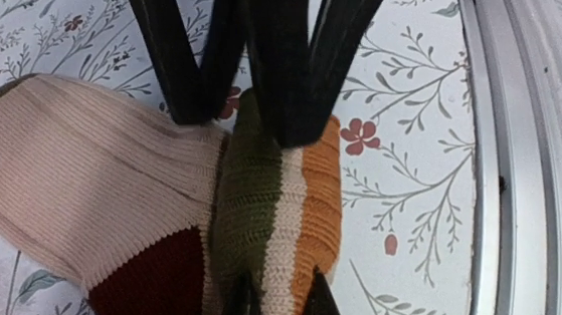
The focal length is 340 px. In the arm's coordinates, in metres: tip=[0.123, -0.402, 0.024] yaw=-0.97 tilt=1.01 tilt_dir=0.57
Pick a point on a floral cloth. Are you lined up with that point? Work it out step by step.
Floral cloth: at (54, 14)
Going straight down, the gripper lands at: (279, 292)
Error right in the image ≈ -0.153 m
Error up in the image ≈ 0.155 m
Image right, in the arm's axes = (cos(yaw), sin(yaw)) = (cos(-0.97), sin(-0.97)) = (0.565, -0.825)
Image up, in the arm's axes = (-sin(yaw), cos(yaw)) = (0.825, 0.565)
Move = error right × image right + error up × image up = -0.153 × (0.565, -0.825) + 0.155 × (0.825, 0.565) = (0.041, 0.214) m
Goal = tip + move = (0.123, -0.402) + (0.041, 0.214) = (0.164, -0.188) m
Distance to move = √(0.041² + 0.214²) = 0.218 m
Lined up (within 0.02 m)? 0.218 ≥ 0.02, so no
